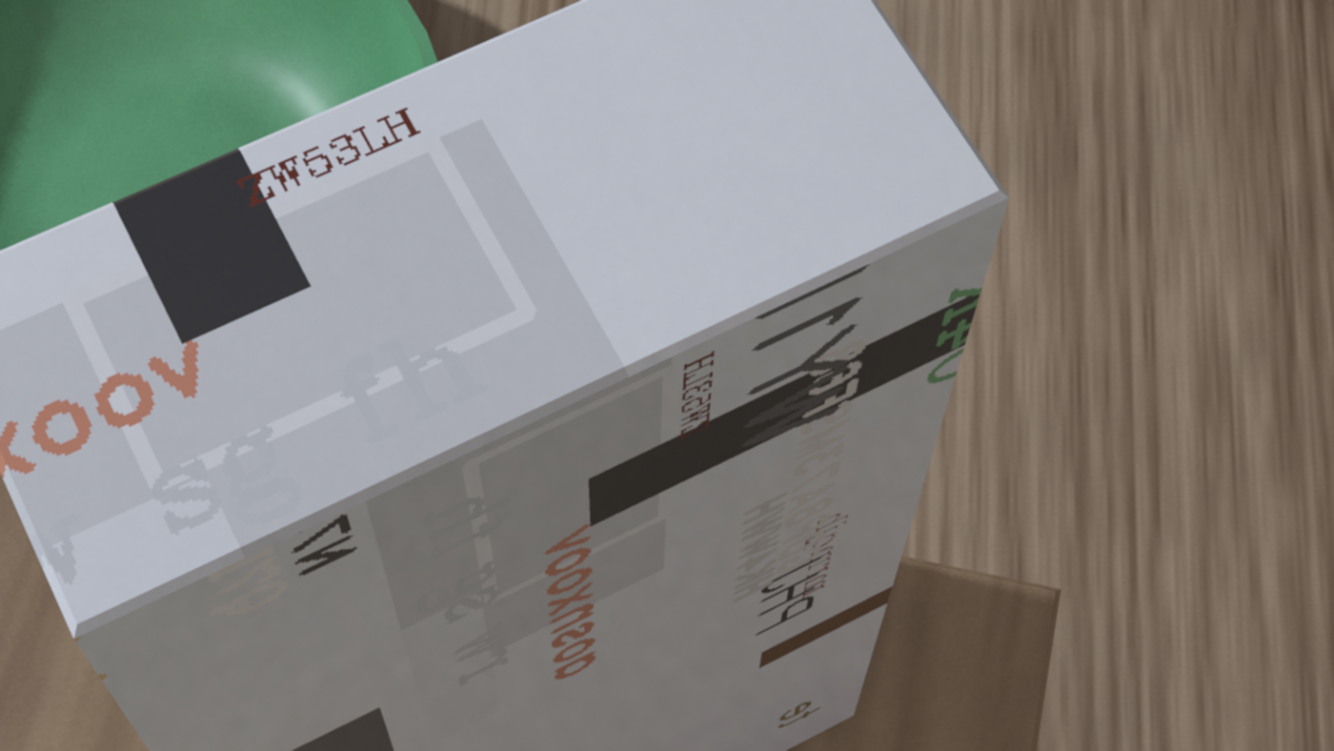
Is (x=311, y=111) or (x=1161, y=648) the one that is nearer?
(x=1161, y=648)

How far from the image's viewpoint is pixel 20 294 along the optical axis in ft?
0.706

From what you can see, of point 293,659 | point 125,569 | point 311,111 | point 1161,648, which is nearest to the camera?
point 125,569

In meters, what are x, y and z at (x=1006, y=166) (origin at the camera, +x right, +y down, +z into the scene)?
(0.077, -0.047, 0.521)

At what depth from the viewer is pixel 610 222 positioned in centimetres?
21.9

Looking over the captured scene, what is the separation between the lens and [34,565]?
386 millimetres

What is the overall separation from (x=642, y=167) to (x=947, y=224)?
30 millimetres

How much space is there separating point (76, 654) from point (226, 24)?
0.190 meters

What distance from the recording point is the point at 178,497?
0.678 ft

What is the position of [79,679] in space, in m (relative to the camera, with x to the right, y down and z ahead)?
(-0.096, 0.050, 0.378)

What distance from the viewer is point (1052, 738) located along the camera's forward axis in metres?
0.464

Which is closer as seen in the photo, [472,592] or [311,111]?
[472,592]

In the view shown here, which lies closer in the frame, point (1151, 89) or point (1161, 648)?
point (1161, 648)

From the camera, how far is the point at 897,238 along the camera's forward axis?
0.719 feet

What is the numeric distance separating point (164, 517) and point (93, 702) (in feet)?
0.596

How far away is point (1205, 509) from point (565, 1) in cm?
18.7

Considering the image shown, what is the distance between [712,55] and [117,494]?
7.2cm

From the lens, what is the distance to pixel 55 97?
51.8 centimetres

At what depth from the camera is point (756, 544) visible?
0.901ft

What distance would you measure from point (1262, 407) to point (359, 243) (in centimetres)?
32.0

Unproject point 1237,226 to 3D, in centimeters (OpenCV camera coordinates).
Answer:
(12.8, -3.3, 51.5)

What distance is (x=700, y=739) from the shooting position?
13.39 inches

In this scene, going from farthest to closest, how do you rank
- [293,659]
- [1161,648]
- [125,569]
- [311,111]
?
[311,111]
[1161,648]
[293,659]
[125,569]
